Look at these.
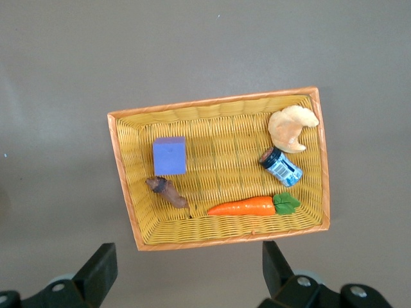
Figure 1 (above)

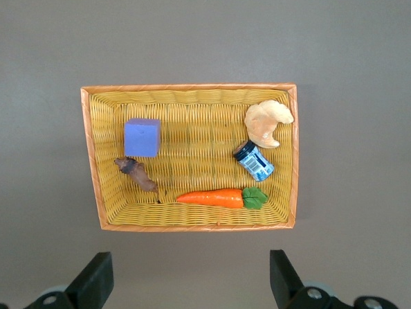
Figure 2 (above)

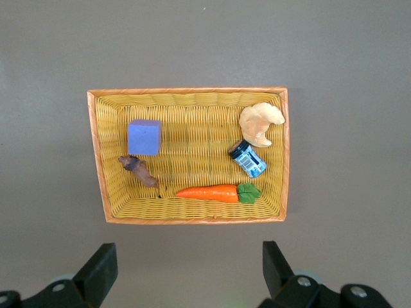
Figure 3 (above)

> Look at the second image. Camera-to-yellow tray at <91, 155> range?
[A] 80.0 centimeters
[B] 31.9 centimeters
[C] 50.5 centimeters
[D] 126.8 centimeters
C
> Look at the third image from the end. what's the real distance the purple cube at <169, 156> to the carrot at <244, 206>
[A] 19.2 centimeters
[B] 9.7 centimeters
A
